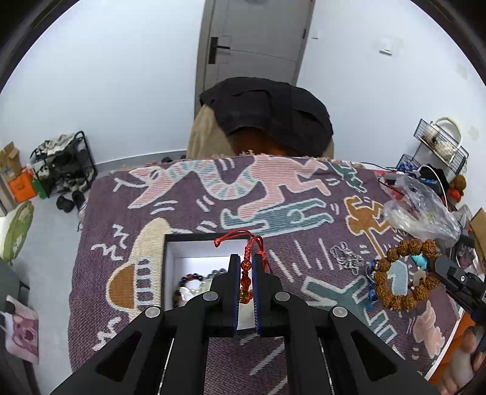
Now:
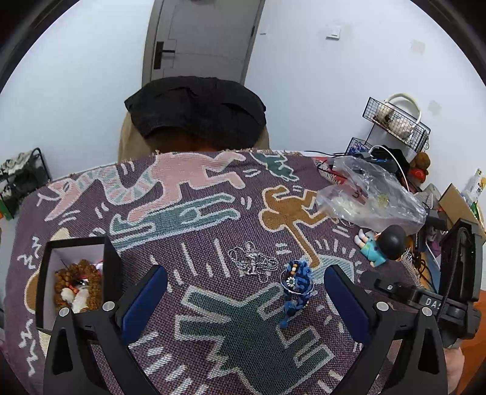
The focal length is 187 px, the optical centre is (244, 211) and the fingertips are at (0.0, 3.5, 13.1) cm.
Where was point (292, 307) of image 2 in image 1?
[374, 294]
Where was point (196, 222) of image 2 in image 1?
[302, 223]
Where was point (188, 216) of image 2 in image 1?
[294, 216]
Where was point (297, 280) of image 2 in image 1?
[378, 274]
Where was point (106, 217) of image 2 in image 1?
[213, 210]
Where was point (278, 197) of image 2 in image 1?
[356, 206]
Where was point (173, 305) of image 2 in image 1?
[296, 293]
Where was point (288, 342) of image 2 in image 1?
[370, 321]
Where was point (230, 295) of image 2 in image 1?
[335, 284]
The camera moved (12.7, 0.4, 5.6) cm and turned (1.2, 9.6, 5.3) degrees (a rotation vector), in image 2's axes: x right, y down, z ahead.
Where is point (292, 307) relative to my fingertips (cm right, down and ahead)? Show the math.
Same point in image 1: (374, 294)
Lens distortion: too large to triangulate
Estimated depth ~ 20.5 cm
Right of the camera ~ 5.9 cm
Down from the camera ~ 11.9 cm
From the fingertips = (right, down, depth) - fingertips = (5.9, 11.9, 20.5) - (0.0, 3.5, 13.1) = (5.9, 8.4, 7.4) cm
Between the fingers? no
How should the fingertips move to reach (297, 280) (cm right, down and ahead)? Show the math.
Same point in image 1: (378, 274)
Lens distortion: too large to triangulate
Estimated depth ~ 23.9 cm
Right of the camera ~ 7.3 cm
Down from the camera ~ 9.6 cm
From the fingertips = (right, down, depth) - fingertips = (7.3, 9.6, 23.9) - (0.0, 3.5, 13.1) = (7.3, 6.1, 10.8) cm
Between the fingers? no
